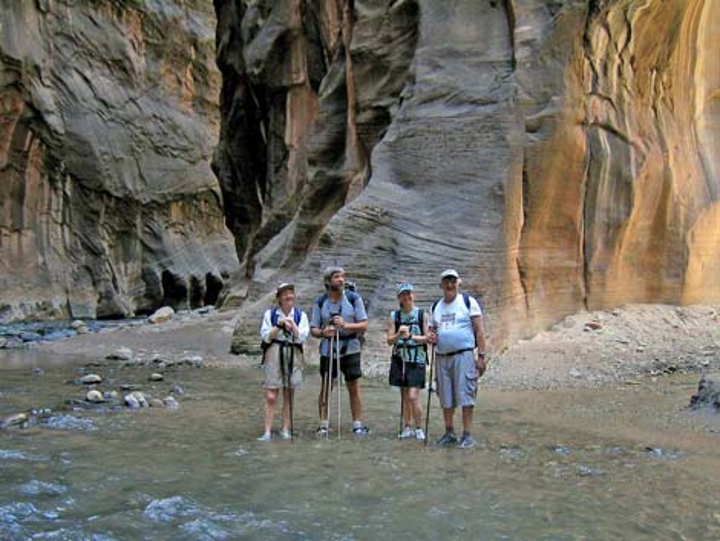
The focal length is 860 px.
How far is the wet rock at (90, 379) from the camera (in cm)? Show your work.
Endpoints: (79, 380), (102, 378)
Physical span: about 27.4 cm
Span in the image = sqrt((102 - 79)^2 + (380 - 378)^2) = 23 px
Depth = focal length * physical span / span in the image = 860 * 27.4 / 23 = 1024.5 cm
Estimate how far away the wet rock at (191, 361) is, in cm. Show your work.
Endpoints: (181, 361), (203, 361)
Physical span: about 33.2 cm
Span in the image = 203 - 181 = 22 px
Depth = focal length * physical span / span in the image = 860 * 33.2 / 22 = 1297.8 cm
